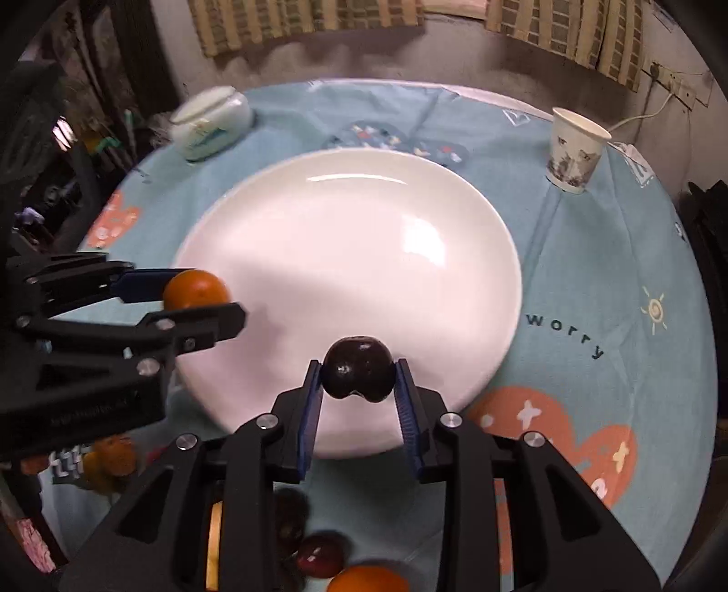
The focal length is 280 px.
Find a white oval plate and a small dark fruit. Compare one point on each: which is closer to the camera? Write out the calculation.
White oval plate: at (330, 245), depth ≈ 21.7 cm
Small dark fruit: at (357, 364), depth ≈ 11.2 cm
Depths: 11.2 < 21.7
Answer: small dark fruit
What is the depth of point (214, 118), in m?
0.291
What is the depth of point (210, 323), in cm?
10.7
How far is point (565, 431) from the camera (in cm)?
12.9
